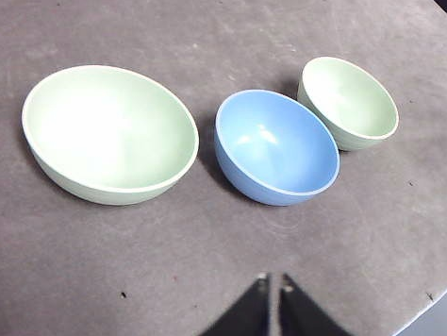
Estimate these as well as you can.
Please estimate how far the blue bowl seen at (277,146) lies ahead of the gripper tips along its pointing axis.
14.7 inches
